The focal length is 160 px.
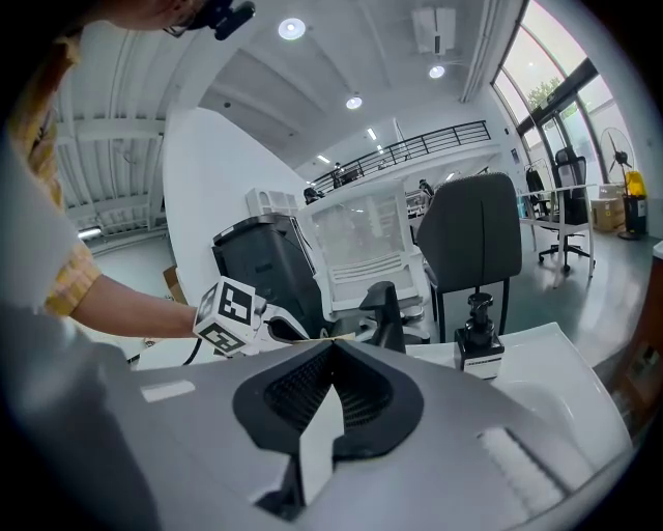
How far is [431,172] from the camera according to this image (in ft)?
13.27

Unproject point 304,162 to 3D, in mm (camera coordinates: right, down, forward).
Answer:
(-1155, -4017, 5498)

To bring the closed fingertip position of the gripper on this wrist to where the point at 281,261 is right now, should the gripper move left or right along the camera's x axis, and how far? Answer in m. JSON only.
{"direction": "left", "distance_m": 0.315}

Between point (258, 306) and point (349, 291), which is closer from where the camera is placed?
point (258, 306)

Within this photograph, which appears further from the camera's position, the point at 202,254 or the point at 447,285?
the point at 202,254

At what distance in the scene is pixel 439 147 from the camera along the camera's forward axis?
142.31 inches

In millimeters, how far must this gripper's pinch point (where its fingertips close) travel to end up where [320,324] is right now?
1054

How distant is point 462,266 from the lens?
19.49 inches

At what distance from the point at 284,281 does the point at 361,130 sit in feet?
20.20

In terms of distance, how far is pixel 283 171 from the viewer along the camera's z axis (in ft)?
10.33

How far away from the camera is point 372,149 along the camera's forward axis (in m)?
5.02

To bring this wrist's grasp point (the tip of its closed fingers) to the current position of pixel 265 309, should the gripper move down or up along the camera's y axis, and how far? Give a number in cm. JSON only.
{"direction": "down", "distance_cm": 3.1}

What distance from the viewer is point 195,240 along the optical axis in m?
0.85

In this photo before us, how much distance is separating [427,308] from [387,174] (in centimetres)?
468.3

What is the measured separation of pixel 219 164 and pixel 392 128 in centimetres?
558.7

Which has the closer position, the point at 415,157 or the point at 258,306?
the point at 258,306

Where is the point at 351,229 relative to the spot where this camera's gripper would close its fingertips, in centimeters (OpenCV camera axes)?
(8.1, -19.0, 51.0)

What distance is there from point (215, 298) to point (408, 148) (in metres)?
6.17

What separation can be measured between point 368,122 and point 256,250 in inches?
243.41

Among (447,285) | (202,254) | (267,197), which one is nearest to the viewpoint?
(447,285)

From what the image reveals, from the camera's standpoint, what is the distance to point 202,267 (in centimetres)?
87.2

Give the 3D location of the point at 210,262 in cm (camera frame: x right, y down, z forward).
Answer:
(-85.1, -0.7, 92.6)

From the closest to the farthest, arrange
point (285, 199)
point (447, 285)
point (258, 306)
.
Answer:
1. point (258, 306)
2. point (447, 285)
3. point (285, 199)

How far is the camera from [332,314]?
0.68 metres

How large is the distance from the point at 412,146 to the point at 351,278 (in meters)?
5.78

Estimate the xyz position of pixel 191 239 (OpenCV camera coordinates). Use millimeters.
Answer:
(-947, -166, 824)

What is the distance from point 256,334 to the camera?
233 mm
